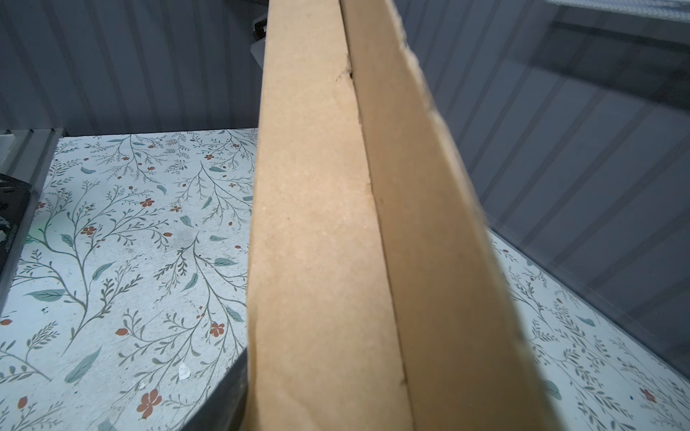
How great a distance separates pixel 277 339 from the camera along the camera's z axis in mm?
63

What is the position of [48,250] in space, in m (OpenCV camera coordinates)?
(-0.351, 0.048, 0.300)

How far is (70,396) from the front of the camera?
208mm

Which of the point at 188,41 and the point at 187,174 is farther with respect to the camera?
the point at 188,41

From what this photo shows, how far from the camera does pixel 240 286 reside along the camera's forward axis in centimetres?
31.3

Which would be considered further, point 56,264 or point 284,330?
point 56,264

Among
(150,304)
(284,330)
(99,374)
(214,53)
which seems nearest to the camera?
(284,330)

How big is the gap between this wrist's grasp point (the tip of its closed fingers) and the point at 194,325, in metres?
0.241

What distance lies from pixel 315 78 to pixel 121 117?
637mm

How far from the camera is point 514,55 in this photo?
45.7 cm

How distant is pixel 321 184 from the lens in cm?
8.7

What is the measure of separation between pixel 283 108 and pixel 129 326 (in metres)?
0.293

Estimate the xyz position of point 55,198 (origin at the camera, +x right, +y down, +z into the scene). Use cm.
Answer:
(-41.1, -1.5, 36.0)

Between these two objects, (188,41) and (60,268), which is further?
(188,41)

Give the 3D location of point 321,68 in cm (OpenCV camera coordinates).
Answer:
(-0.5, -6.2, 11.4)

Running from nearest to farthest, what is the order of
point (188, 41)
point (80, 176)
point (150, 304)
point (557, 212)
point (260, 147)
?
point (260, 147)
point (150, 304)
point (80, 176)
point (557, 212)
point (188, 41)

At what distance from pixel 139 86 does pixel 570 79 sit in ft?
2.685

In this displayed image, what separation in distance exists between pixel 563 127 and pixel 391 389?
55.6 cm

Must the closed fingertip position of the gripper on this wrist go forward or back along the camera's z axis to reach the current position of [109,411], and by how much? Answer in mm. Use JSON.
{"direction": "forward", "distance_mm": 112}

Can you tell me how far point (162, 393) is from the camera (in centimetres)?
22.1

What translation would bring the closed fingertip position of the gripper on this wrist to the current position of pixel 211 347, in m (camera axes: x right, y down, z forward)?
(-0.126, 0.086, 0.162)

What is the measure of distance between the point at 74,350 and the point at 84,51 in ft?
1.662

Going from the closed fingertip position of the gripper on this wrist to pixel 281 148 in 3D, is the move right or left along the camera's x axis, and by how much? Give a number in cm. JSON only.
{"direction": "left", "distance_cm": 1.8}

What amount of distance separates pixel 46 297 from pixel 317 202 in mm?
363

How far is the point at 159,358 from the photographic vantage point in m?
0.240

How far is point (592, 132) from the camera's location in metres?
0.392

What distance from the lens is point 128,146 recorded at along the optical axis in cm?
49.2
